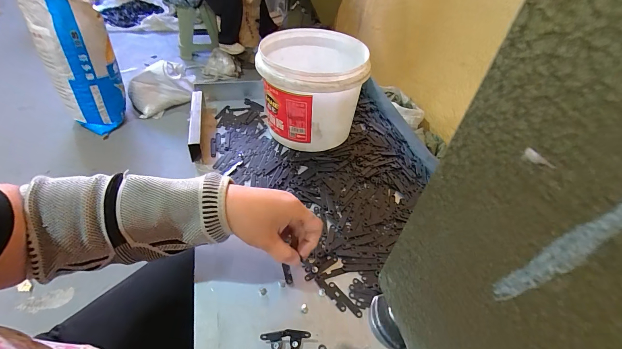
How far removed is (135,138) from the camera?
74.17 inches

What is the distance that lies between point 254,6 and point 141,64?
99.3 centimetres

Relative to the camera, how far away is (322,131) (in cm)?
52.3

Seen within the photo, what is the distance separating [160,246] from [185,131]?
65.27 inches

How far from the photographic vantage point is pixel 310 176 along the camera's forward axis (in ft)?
1.654

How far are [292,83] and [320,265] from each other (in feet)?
0.862

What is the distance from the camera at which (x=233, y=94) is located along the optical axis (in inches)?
26.00

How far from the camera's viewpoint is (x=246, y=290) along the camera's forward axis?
0.360 meters

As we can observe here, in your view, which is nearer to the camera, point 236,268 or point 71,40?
point 236,268

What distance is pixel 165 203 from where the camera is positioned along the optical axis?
0.309m

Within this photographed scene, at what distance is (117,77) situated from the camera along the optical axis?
5.568 feet

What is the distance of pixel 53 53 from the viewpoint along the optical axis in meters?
1.440

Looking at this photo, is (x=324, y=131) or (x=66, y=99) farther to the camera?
(x=66, y=99)

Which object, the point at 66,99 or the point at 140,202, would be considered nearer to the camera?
the point at 140,202

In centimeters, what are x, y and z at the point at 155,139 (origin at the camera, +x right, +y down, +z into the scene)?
(-95.6, -21.4, 185.1)

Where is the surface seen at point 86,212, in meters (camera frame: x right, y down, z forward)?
(-0.219, 0.038, 0.294)

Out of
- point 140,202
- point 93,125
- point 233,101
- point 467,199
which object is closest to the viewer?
point 467,199

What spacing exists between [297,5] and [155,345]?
2360 millimetres

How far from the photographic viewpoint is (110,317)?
0.508m

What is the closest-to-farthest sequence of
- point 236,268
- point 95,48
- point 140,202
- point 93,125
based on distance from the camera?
point 140,202 < point 236,268 < point 95,48 < point 93,125

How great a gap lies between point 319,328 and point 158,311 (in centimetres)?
35.0

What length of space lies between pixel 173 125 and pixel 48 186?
1.680 metres

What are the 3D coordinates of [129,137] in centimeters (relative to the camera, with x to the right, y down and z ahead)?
(-113.4, -23.3, 188.8)
